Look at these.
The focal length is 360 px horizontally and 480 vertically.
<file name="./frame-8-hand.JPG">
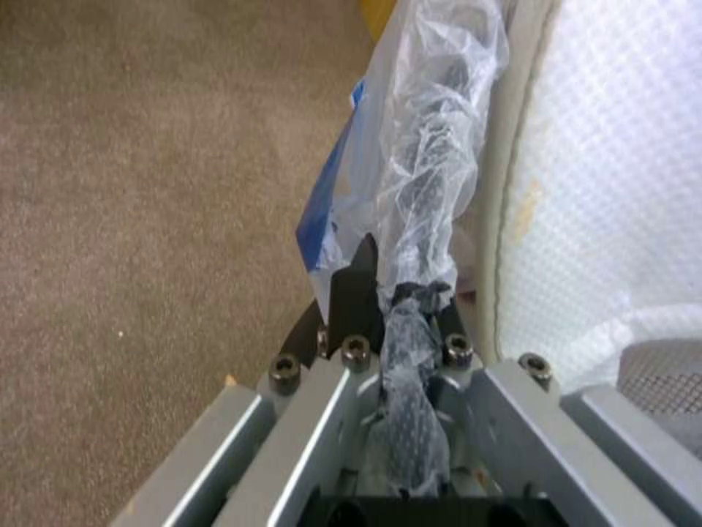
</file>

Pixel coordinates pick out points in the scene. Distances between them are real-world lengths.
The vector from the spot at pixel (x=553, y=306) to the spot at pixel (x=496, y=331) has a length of 0.021 m.
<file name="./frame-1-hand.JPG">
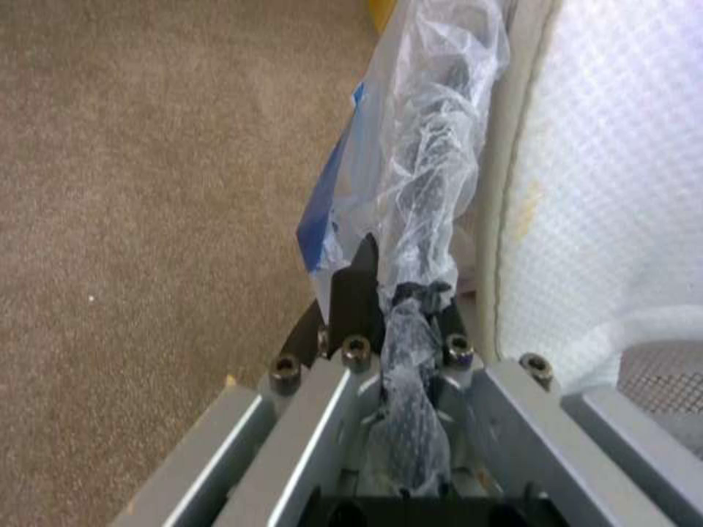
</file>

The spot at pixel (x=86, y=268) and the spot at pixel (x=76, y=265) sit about 0.009 m from each other.
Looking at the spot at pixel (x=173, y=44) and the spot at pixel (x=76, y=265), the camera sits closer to the spot at pixel (x=76, y=265).
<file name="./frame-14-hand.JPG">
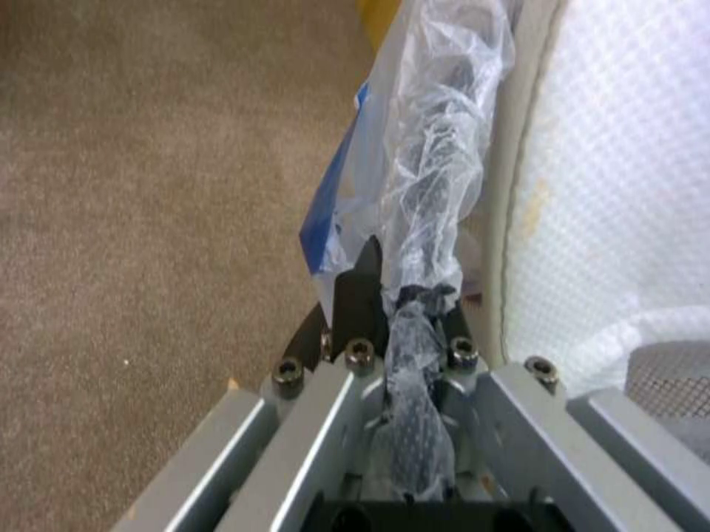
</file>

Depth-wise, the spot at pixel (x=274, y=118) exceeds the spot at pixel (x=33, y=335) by 0.253 m.
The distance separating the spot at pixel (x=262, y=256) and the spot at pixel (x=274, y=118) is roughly 0.206 m.
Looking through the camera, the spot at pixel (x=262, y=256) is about 0.490 m away.
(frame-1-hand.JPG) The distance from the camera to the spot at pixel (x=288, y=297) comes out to 0.435 m.
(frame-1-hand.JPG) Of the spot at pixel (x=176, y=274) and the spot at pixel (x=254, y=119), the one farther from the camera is the spot at pixel (x=254, y=119).
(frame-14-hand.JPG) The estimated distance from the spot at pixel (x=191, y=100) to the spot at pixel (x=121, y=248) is 0.215 m.
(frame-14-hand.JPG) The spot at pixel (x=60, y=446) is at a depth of 0.324 m.
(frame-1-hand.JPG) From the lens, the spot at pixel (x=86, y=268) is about 0.352 m away.
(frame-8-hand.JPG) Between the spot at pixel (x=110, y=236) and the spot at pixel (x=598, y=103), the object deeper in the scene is the spot at pixel (x=110, y=236).
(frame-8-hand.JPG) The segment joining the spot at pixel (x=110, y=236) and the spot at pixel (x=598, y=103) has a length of 0.458 m.
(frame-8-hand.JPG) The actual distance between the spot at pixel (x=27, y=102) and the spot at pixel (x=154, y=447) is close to 0.344 m.
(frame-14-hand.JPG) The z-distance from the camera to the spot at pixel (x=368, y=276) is 0.128 m.
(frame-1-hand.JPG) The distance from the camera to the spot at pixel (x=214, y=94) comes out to 0.491 m.
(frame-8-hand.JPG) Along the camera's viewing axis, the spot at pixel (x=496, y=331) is 0.132 m out.
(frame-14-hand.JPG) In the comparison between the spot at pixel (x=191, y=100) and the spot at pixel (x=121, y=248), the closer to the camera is the spot at pixel (x=121, y=248).
